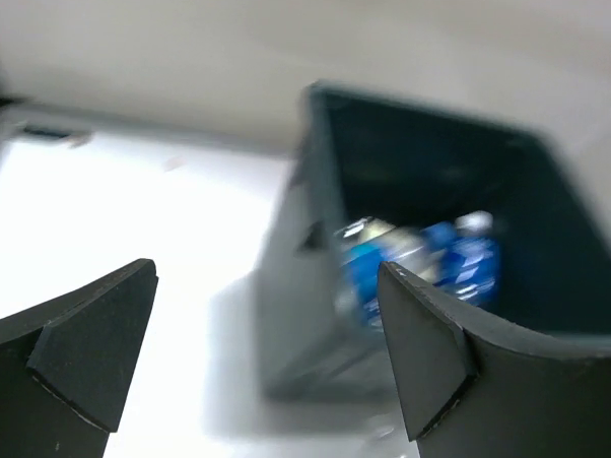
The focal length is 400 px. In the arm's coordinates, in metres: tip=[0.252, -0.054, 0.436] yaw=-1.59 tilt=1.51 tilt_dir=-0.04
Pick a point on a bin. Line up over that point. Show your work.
Bin: at (402, 164)
Where the gripper would land: (169, 434)
Gap right in the picture ~ 0.225 m
Gap up in the picture ~ 0.285 m
Picture right, in the arm's axes = (cos(yaw), sin(yaw)) = (cos(-1.59), sin(-1.59)) = (-0.019, -1.000)
Picture up, in the arm's axes = (-sin(yaw), cos(yaw)) = (1.000, -0.019)
Move = gap right * picture right + gap up * picture up = 0.225 * (-0.019, -1.000) + 0.285 * (1.000, -0.019) = (0.281, -0.230) m
New position = tip + move = (0.252, -0.054) + (0.281, -0.230) = (0.533, -0.284) m
Length of the move = sqrt(0.281**2 + (-0.230)**2) = 0.363 m
Lined up before moving (within 0.02 m)? 0.363 >= 0.02, so no
